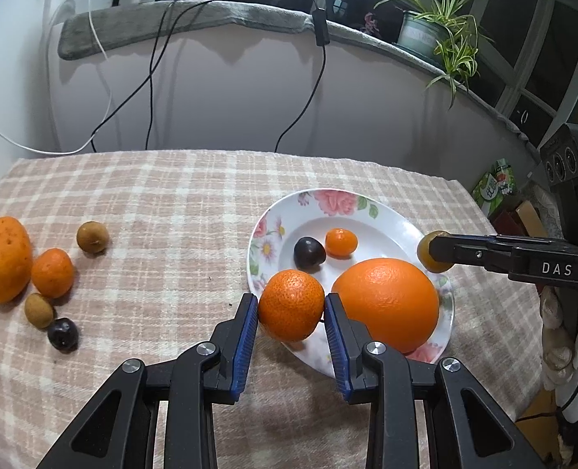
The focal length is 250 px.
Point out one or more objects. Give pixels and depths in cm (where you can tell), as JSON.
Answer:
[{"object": "small mandarin", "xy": [341, 242], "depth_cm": 21.3}, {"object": "dark plum", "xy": [309, 252], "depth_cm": 19.6}, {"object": "potted plant", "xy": [432, 32]}, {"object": "flowered white plate", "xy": [383, 217], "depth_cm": 24.2}]

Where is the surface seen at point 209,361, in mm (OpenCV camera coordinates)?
(-26, 41, 73)

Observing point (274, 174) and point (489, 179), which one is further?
point (489, 179)

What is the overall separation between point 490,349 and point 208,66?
1.803ft

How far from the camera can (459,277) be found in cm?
25.0

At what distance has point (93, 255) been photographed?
16.6cm

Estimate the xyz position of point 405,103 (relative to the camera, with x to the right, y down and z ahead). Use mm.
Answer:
(249, -282, 451)

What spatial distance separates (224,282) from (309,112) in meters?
0.38

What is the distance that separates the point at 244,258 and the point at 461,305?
230 millimetres

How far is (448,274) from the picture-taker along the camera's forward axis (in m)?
0.25

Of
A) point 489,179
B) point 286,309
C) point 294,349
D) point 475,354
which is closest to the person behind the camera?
point 286,309

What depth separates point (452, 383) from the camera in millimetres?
54

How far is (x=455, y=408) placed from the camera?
45 millimetres

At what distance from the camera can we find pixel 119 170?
23.4 centimetres

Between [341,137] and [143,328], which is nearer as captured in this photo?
[143,328]

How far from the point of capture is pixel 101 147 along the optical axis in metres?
0.38

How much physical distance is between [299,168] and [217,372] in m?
0.28

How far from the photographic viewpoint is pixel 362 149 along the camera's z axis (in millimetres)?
531
